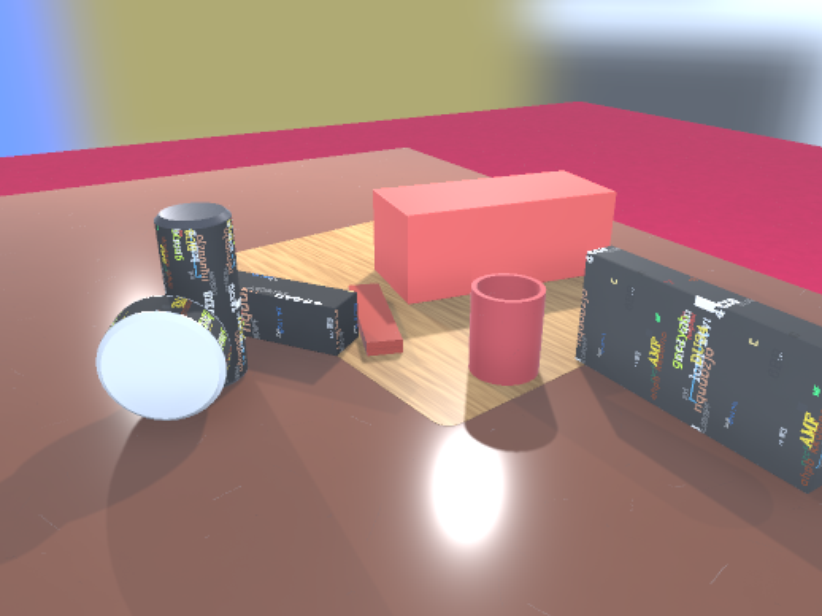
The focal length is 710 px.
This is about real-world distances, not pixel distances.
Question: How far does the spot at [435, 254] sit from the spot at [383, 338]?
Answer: 0.12 metres

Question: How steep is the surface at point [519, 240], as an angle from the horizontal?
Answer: 90°

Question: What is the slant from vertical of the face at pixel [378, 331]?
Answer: 90°

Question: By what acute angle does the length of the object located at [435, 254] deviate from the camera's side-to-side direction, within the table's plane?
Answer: 22°

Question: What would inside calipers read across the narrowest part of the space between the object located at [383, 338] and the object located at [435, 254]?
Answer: 0.02 metres

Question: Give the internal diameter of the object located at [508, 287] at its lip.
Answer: 0.05 metres

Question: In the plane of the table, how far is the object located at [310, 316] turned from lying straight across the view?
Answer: 24°

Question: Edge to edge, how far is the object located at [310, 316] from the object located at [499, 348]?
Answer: 0.10 metres

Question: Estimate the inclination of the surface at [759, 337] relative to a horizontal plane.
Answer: 90°

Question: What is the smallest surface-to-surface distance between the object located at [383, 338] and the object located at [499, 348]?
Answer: 0.06 metres

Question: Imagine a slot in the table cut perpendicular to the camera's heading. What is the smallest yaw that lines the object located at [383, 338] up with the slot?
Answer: 78°

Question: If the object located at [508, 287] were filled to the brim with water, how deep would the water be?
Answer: 0.07 metres

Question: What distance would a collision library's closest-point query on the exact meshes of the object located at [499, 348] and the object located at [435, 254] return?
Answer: 0.11 metres

